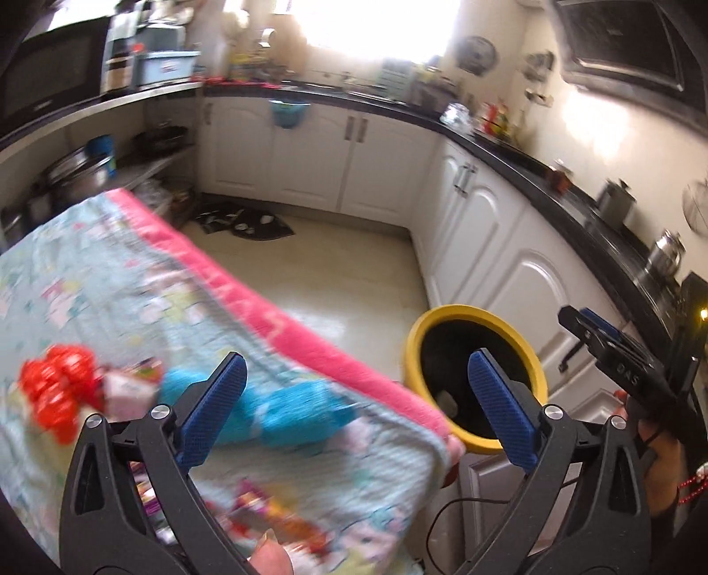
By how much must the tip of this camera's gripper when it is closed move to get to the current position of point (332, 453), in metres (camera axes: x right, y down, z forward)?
(-0.018, 0.117, 0.075)

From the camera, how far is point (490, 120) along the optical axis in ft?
3.911

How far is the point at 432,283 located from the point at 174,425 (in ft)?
3.591

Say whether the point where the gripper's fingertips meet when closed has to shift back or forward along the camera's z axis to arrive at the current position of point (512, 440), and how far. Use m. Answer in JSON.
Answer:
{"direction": "back", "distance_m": 0.063}

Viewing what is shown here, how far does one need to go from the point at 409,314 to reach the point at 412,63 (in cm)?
157.7

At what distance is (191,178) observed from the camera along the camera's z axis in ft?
4.200

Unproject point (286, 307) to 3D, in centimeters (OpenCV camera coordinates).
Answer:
(-26.2, 10.2, 105.0)

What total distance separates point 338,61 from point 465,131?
97.8 cm

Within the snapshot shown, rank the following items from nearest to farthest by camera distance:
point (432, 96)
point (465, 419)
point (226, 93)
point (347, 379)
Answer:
point (347, 379)
point (465, 419)
point (226, 93)
point (432, 96)

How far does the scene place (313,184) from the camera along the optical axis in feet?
4.551

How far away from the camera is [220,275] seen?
1.105 feet

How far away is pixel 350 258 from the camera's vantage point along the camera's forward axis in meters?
1.374

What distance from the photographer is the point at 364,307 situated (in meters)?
1.147

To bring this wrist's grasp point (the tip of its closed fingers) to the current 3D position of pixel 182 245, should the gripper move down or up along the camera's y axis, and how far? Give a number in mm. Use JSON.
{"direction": "up", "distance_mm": 89}

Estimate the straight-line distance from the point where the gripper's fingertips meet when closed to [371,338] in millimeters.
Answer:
920

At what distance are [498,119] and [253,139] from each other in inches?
53.41

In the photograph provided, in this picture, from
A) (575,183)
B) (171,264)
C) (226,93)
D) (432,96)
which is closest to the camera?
(171,264)

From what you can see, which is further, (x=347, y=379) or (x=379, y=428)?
(x=347, y=379)

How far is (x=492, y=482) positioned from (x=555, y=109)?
167.7 centimetres

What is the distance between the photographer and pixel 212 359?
0.244 meters

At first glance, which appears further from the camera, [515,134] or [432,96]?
[432,96]

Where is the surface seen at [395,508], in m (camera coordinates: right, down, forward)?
(0.036, 0.194, 0.170)

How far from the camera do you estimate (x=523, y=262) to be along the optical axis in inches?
21.70

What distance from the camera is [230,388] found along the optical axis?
0.306 ft

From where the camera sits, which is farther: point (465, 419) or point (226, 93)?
point (226, 93)

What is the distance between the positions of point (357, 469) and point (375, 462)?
18 mm

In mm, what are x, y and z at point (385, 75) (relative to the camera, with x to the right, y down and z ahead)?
(202, -1321, 1376)
